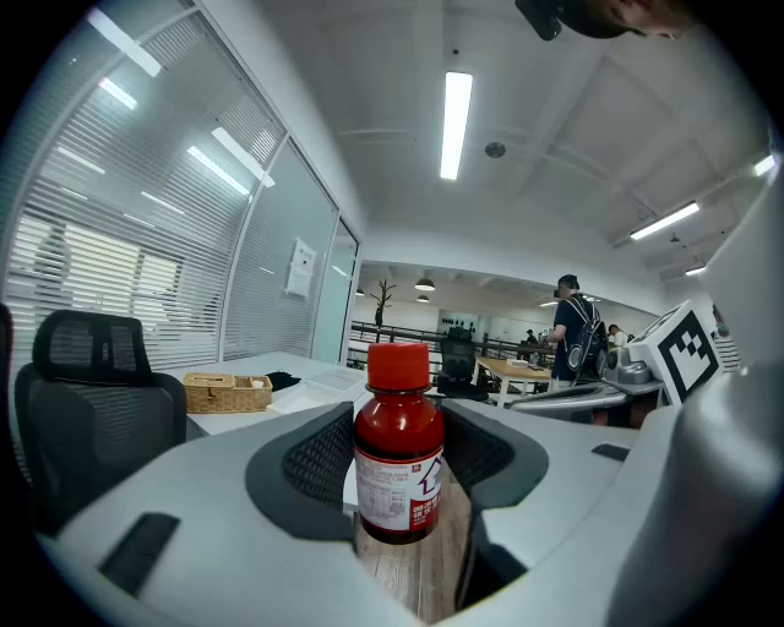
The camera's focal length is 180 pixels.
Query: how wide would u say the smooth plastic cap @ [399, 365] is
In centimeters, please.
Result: Roughly 2.8 cm
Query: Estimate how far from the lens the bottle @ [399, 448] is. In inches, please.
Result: Roughly 2.8 in
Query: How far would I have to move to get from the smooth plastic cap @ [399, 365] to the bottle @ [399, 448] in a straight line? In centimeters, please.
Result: Roughly 3.7 cm
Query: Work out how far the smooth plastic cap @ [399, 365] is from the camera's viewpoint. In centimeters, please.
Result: Roughly 7.7 cm
